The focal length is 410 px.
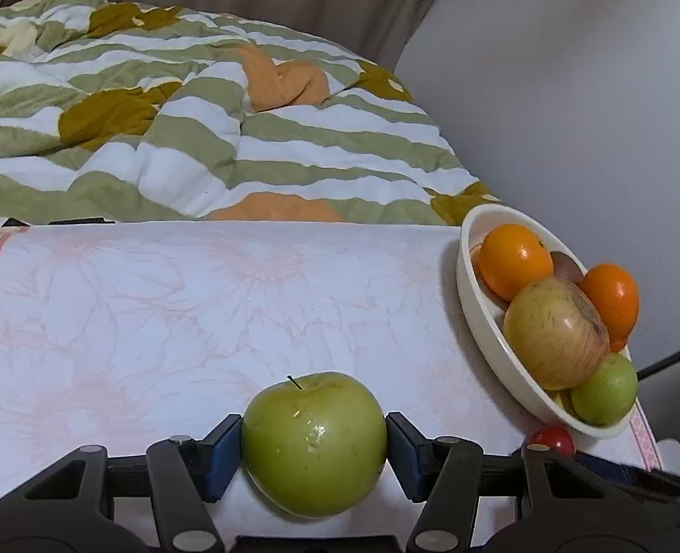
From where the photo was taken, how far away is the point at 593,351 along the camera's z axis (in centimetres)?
20.6

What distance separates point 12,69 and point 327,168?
573mm

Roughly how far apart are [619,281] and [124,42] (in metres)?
0.899

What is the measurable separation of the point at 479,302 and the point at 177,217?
354 mm

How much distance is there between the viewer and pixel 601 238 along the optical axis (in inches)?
28.78

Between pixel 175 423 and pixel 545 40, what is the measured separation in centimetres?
105.2

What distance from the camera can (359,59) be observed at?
101.6 cm

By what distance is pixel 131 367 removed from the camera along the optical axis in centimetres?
15.6

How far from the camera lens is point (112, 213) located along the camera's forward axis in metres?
0.374

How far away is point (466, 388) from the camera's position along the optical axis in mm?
231

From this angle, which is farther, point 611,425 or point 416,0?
point 416,0

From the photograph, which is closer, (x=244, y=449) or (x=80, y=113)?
(x=244, y=449)

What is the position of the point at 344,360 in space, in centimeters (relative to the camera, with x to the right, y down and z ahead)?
(0.2, 4.3, 20.6)

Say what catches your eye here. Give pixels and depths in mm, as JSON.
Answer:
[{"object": "green apple", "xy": [313, 442], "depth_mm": 118}]

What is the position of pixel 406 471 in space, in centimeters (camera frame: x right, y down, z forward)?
(2.1, 5.9, 11.6)

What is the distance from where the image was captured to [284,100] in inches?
28.22

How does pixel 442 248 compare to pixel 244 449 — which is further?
pixel 442 248

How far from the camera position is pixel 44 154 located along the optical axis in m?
0.433
